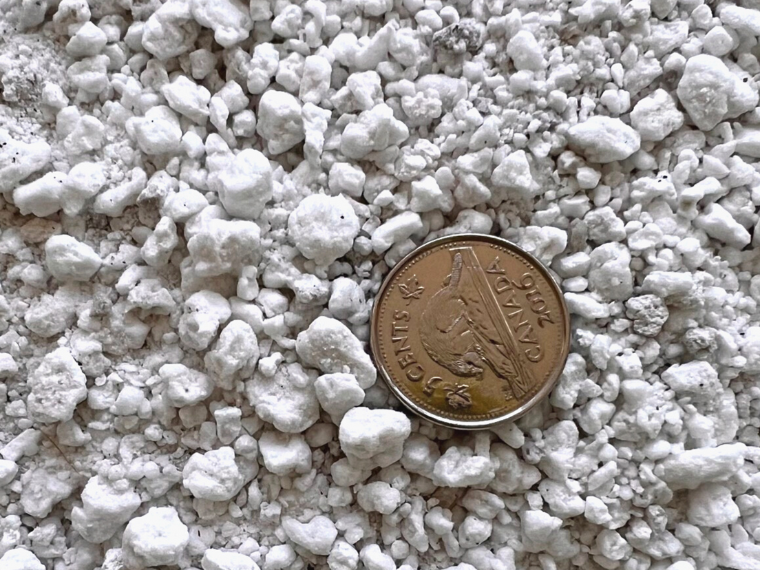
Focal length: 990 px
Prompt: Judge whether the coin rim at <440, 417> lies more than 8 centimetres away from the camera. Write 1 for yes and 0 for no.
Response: 1

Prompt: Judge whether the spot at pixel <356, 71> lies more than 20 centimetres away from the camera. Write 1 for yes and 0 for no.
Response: 0

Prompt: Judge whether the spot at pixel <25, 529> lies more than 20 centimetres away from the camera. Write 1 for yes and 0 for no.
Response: 0

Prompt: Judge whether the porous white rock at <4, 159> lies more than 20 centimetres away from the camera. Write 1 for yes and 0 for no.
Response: 0

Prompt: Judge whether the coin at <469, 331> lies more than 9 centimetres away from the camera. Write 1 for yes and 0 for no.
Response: 1

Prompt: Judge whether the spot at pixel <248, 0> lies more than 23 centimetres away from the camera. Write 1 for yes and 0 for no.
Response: 0

